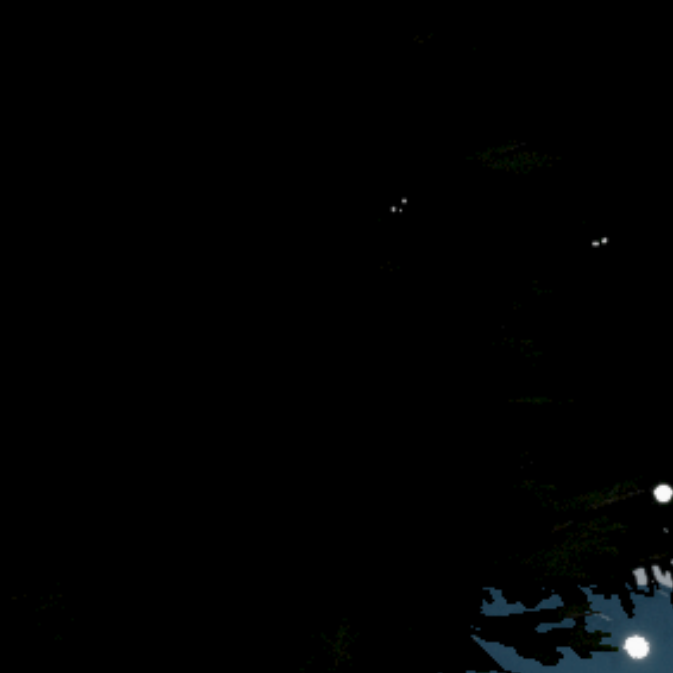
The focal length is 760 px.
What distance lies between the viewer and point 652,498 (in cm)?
901

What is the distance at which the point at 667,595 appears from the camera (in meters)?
10.4

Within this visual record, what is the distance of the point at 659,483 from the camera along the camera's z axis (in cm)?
747

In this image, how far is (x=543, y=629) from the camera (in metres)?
7.48
